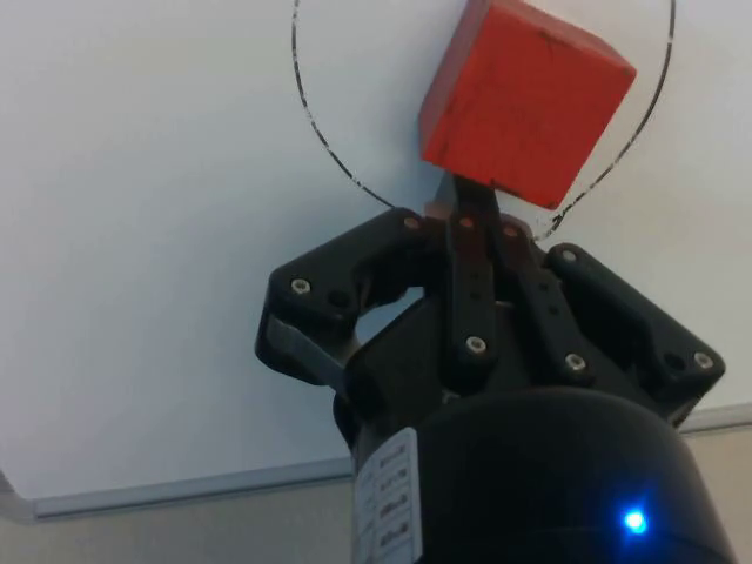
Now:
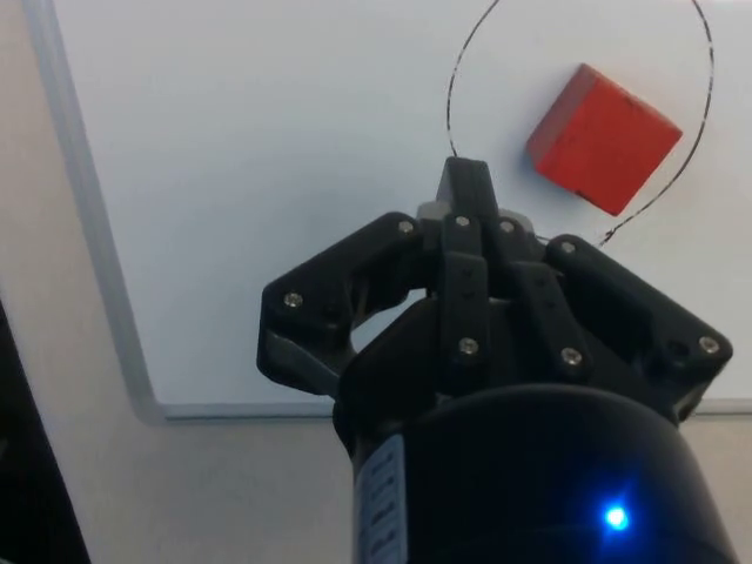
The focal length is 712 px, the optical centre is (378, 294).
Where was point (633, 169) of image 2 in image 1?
[569, 137]
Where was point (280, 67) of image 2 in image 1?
[41, 52]
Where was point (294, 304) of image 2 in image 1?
moved
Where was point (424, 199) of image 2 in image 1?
[295, 207]
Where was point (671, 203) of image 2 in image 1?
[638, 165]
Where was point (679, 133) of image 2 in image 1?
[632, 71]
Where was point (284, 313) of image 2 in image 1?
moved
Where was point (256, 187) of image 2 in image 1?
[59, 223]
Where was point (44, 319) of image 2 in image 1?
out of view
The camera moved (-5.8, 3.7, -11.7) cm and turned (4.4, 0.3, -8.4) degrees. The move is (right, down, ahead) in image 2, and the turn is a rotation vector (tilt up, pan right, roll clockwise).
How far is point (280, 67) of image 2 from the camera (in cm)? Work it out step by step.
Match in image 1: (41, 52)
Lens distortion: small
Without the rotation = (41, 52) rotated by (-4.4, -0.3, 8.4) degrees = (79, 66)
Shift in x = 79 - 280 = -201 px
Pixels from centre = 79 - 378 = -299 px
Depth = (focal length * move right - pixels from centre * move ahead) / shift = (712 * (-5.8) - (-299) * (-11.7)) / (-201) = (-4129.6 - 3498.3) / (-201) = -7627.9 / (-201) = 37.9 cm
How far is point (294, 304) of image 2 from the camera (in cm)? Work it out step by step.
Match in image 1: it moved, so can't triangulate
Estimated depth ≈ 15.7 cm
